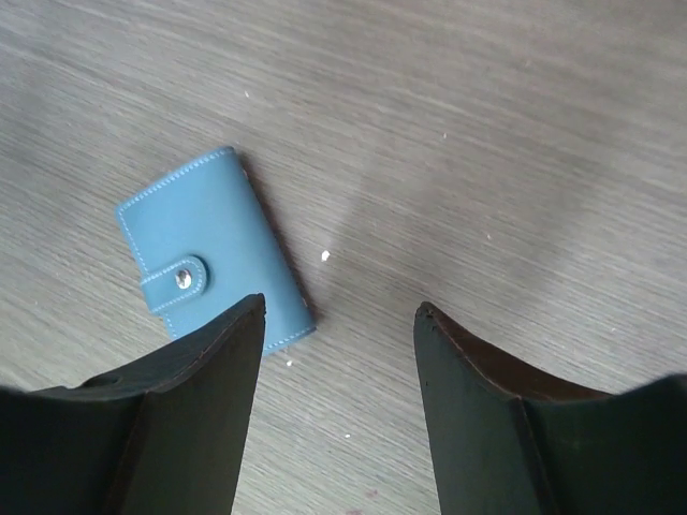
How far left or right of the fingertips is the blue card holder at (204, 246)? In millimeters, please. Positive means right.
-68
